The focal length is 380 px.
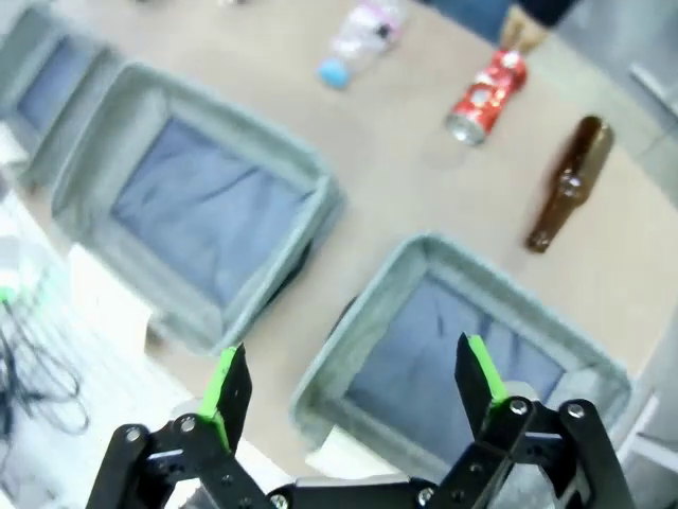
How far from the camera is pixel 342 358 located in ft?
1.286

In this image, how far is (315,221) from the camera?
13.60 inches

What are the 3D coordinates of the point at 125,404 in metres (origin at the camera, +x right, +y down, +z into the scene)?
(-0.363, 0.243, 0.557)

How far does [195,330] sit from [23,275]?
510 mm

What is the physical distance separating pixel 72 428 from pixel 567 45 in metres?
2.121

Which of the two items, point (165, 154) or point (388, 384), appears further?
point (165, 154)

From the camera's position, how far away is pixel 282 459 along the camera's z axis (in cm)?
40.2

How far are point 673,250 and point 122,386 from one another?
34.62 inches

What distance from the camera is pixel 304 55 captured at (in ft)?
1.478

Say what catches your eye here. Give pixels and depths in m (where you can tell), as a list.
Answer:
- dented red can (484, 95): 0.382 m
- grey basket (354, 339)

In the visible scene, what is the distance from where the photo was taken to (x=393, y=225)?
42.2 centimetres

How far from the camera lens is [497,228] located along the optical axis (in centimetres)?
41.5

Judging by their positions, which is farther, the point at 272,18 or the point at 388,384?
the point at 272,18

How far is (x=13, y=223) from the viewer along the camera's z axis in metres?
0.600

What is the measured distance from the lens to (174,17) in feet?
1.552

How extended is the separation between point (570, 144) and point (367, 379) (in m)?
0.364

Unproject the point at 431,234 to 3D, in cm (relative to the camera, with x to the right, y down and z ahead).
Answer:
(7.5, -2.2, 30.8)

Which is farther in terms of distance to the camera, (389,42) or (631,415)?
(631,415)
